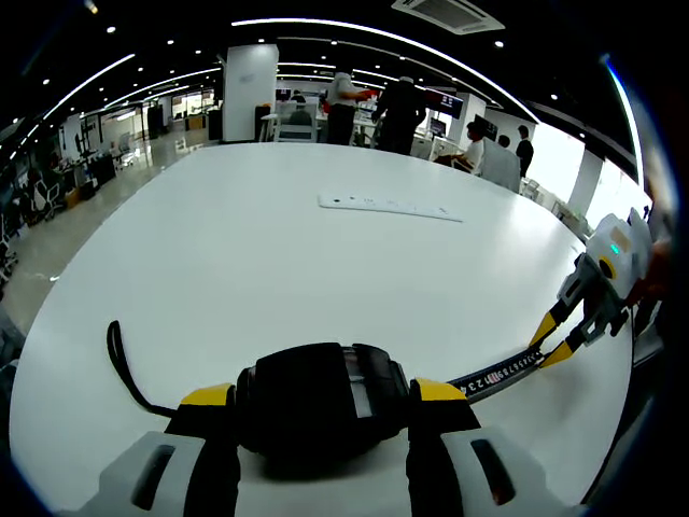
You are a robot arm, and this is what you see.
The distance between the camera and the black tape measure case @ (321,402) comes out to 6.8 cm.
Measured from the camera, point (202,137) is 388.4 cm away.
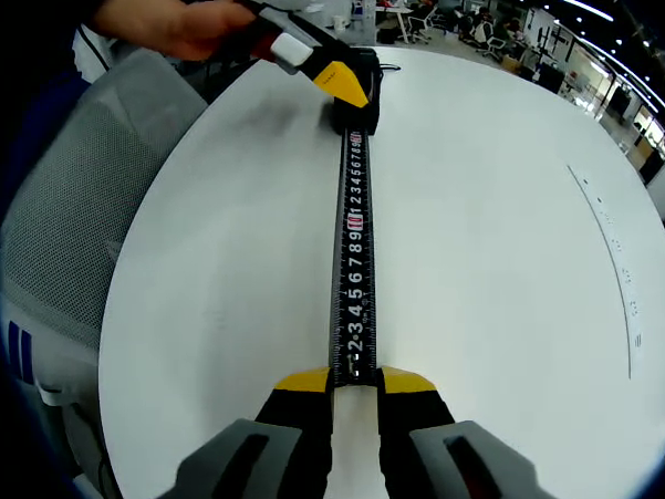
The distance between the camera and point (159,316) comes out to 15.1 cm.
Measured from the camera, the case @ (360,120) is 20.1 cm away.
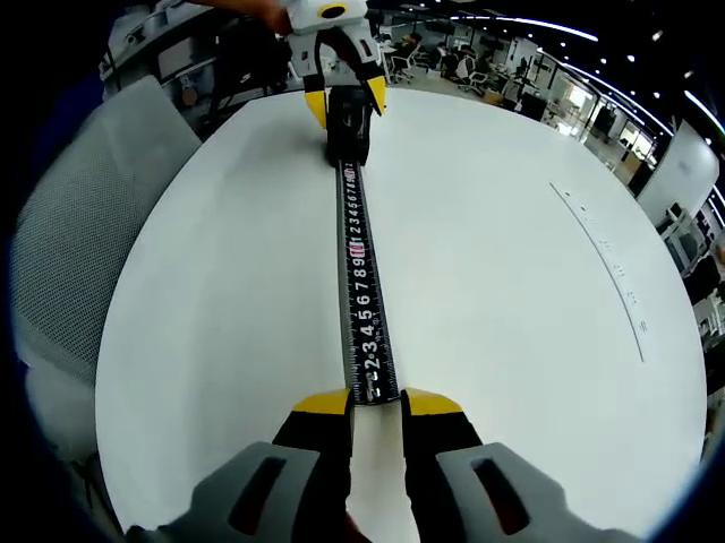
The distance between the camera and the blade @ (360,284) comes out to 15.4 cm.
Measured from the camera, point (455,201) is 22.4 cm away.
